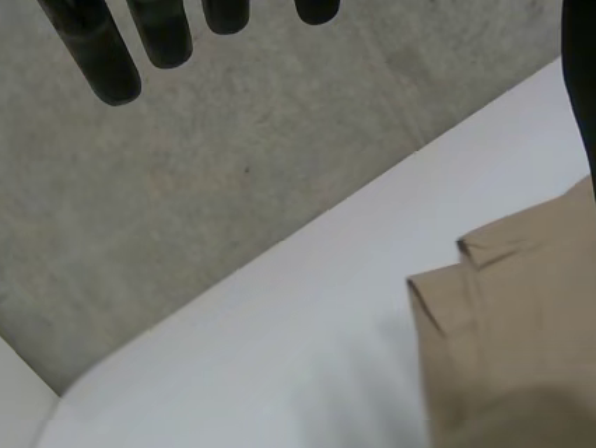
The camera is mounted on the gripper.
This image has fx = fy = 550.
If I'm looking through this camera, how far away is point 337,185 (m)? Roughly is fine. I'd estimate 0.71 m.
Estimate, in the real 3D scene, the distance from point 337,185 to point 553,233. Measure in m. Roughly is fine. Roughly 0.38 m.
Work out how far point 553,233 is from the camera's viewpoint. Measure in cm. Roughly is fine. Somewhere near 35 cm.
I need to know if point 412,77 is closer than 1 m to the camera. yes
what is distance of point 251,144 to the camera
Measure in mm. About 680 mm.
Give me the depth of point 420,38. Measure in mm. The depth is 677 mm.
